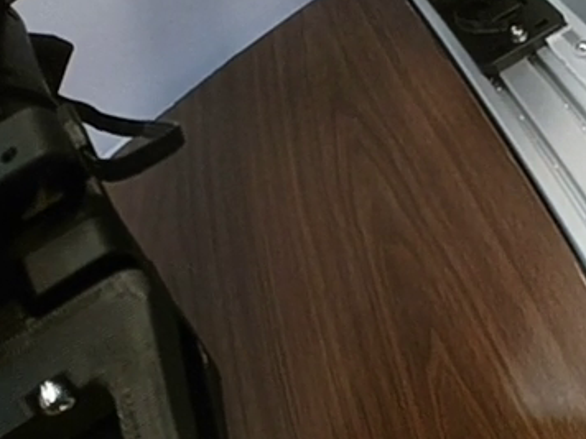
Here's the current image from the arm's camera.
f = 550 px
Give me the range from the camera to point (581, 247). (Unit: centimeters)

25.2

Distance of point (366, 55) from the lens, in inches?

17.3

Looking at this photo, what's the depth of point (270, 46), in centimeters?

54.4

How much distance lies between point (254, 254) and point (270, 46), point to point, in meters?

0.245

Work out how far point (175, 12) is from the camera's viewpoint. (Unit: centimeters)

58.5

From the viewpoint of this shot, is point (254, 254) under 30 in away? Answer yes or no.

yes

